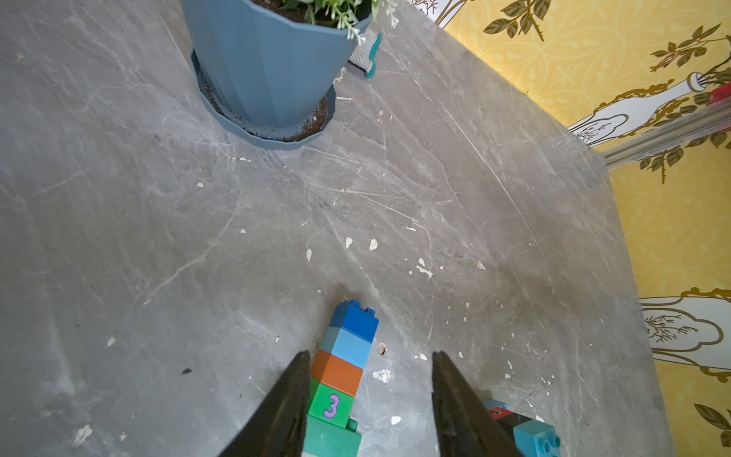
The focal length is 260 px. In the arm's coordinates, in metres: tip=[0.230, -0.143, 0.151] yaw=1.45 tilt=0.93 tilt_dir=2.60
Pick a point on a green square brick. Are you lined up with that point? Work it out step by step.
Green square brick: at (331, 403)
Spot straight below the gripper: (285, 342)
Error right in the picture ≈ 0.031 m
Error up in the picture ≈ -0.038 m
Picture right, in the arm's axes = (cos(yaw), sin(yaw)) = (cos(1.45), sin(1.45)) = (0.121, 0.993)
Picture up, in the arm's axes = (-sin(yaw), cos(yaw)) = (-0.993, 0.121)
Move = error right * picture right + error up * picture up = 0.031 * (0.121, 0.993) + (-0.038) * (-0.993, 0.121) = (0.041, 0.026) m
New position = tip + move = (0.230, -0.143) + (0.041, 0.026) = (0.271, -0.117) m
Distance to move = sqrt(0.041^2 + 0.026^2) = 0.049 m
Lined up (within 0.02 m)? 0.049 >= 0.02, so no
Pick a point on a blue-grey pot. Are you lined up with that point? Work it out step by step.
Blue-grey pot: at (270, 61)
Spot straight below the gripper: (285, 342)
Error right in the picture ≈ -0.048 m
Error up in the picture ≈ 0.163 m
Picture right, in the arm's axes = (cos(yaw), sin(yaw)) = (cos(1.45), sin(1.45)) = (0.121, 0.993)
Picture up, in the arm's axes = (-sin(yaw), cos(yaw)) = (-0.993, 0.121)
Move = error right * picture right + error up * picture up = -0.048 * (0.121, 0.993) + 0.163 * (-0.993, 0.121) = (-0.168, -0.028) m
New position = tip + move = (0.230, -0.143) + (-0.168, -0.028) = (0.062, -0.171) m
Distance to move = sqrt((-0.168)^2 + (-0.028)^2) = 0.170 m
Lined up (within 0.02 m)? 0.170 >= 0.02, so no
